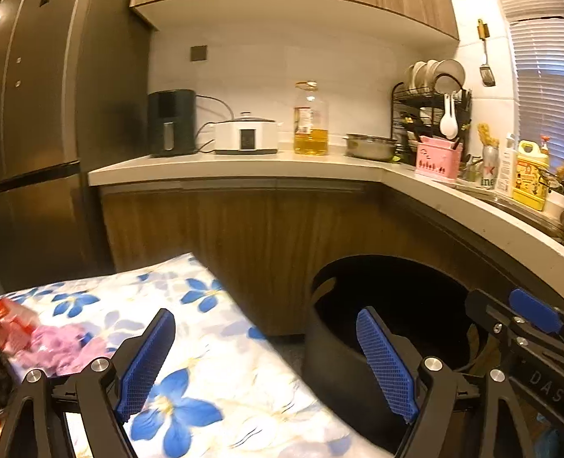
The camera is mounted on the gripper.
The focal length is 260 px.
For this image, is the camera closer to the flowered tablecloth at pixel (225, 410) or not, when compared with the air fryer at pixel (172, 124)?
yes
Less than 2000 mm from the camera: is that where the dish rack at pixel (429, 103) is?
yes
How much distance lies between the flowered tablecloth at pixel (225, 410) and the dish rack at pixel (429, 103), point to point? No need to be exact.
1307 mm
Can you tell how far point (301, 60) is from the camera? No need to be exact.
1142 mm
How far do you reckon the oil bottle at pixel (311, 120) is from the cooker at pixel (246, 136)? No need to be exact.
304 mm
